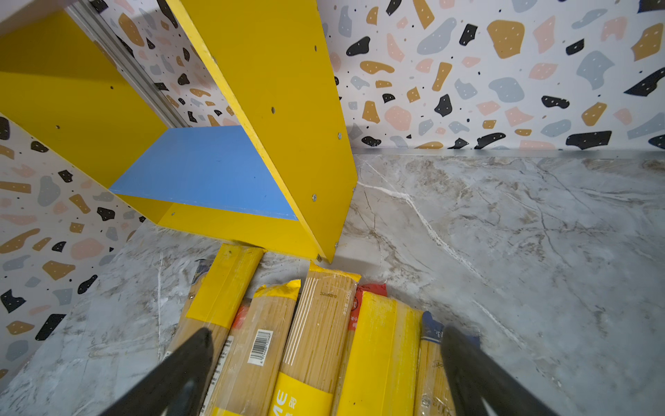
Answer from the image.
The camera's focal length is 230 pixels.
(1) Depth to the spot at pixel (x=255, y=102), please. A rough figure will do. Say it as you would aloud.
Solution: Twenty-two centimetres.
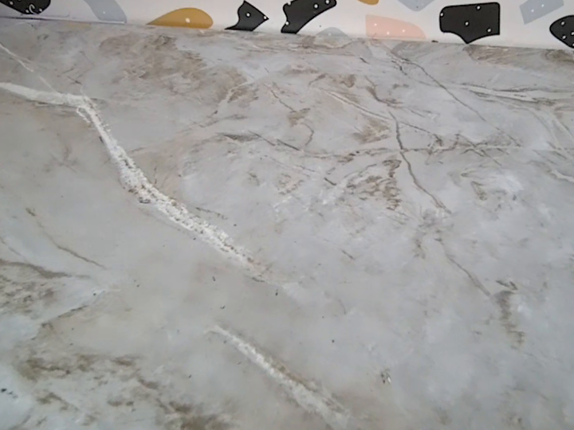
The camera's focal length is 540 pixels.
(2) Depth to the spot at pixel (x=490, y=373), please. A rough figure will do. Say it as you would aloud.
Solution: Twenty-two centimetres.
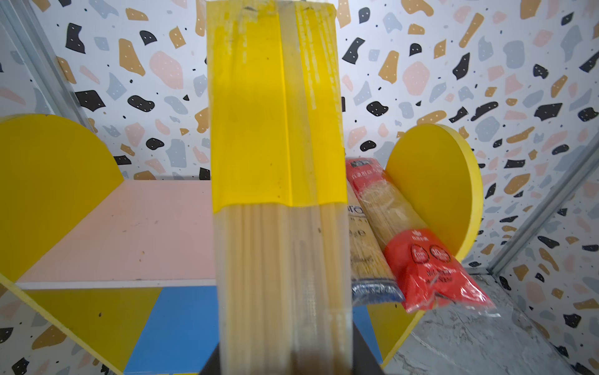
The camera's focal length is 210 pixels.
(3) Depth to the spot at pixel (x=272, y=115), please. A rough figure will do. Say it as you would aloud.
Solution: Seven centimetres.
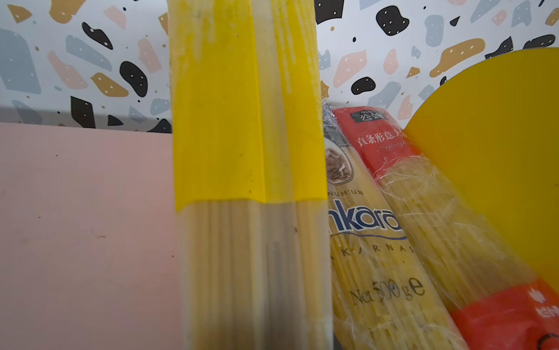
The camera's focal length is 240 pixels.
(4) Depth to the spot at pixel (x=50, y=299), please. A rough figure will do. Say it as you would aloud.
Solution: Twelve centimetres.
